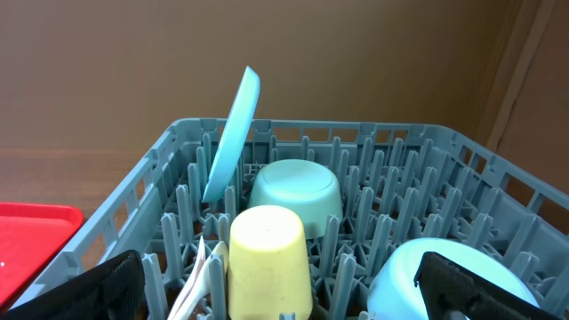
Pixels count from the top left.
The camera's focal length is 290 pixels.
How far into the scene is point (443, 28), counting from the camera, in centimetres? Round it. 56cm.
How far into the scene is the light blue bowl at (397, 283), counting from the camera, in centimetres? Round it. 21cm.
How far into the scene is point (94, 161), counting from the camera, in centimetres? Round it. 56cm.
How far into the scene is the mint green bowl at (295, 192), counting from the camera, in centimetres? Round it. 31cm.
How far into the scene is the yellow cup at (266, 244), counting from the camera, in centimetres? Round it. 21cm.
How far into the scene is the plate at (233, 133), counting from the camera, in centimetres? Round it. 29cm.
